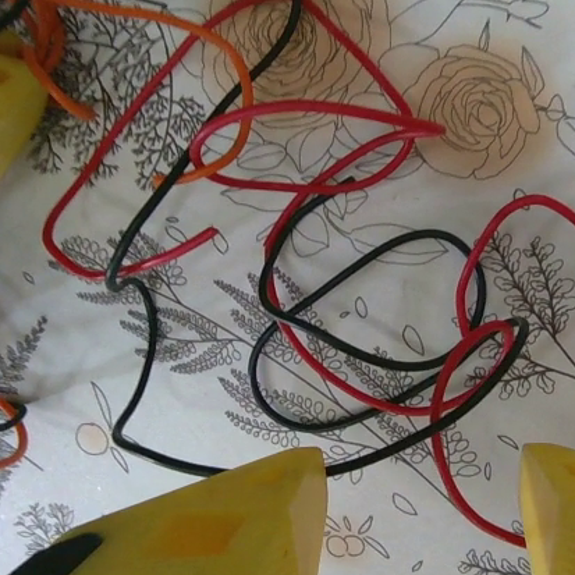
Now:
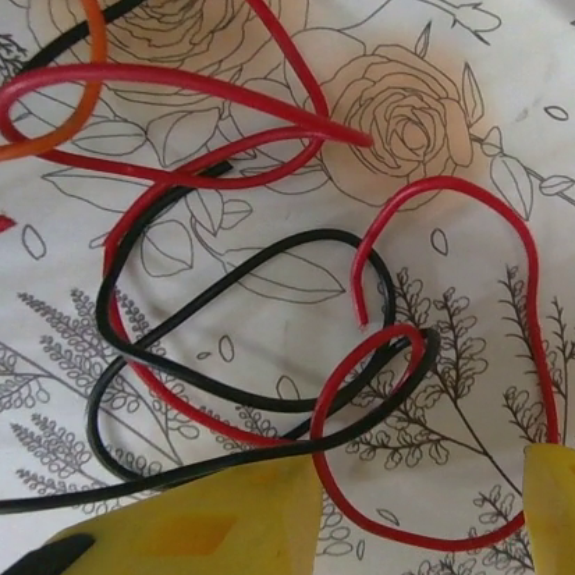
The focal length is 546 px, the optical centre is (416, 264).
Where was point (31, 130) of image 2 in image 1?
[209, 160]
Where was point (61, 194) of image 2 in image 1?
[234, 204]
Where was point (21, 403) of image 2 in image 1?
[223, 361]
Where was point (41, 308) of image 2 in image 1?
[229, 289]
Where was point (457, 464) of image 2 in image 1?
[563, 392]
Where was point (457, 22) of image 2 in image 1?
[511, 16]
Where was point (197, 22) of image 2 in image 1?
[312, 61]
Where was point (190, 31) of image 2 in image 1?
[308, 68]
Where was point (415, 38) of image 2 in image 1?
[478, 36]
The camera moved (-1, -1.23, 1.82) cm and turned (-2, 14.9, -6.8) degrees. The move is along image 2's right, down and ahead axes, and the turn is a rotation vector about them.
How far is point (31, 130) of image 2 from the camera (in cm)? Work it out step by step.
Same point in image 1: (209, 160)
Lens distortion: too large to triangulate
Depth ≈ 8.4 cm
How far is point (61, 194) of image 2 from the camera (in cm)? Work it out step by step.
Same point in image 1: (234, 204)
Lens distortion: small
Without the rotation = (234, 204) rotated by (2, -14.9, 6.8) degrees = (67, 142)
Shift in y = 142 − 194 = -52 px
Pixels from centre = 142 − 264 = -122 px
Depth = (focal length × move down − pixels from centre × move ahead) ÷ shift = (546 × (-1.23) − (-122) × 1.82) ÷ (-52) = (-671.58 − (-222.04)) ÷ (-52) = -449.54 ÷ (-52) = 8.6 cm
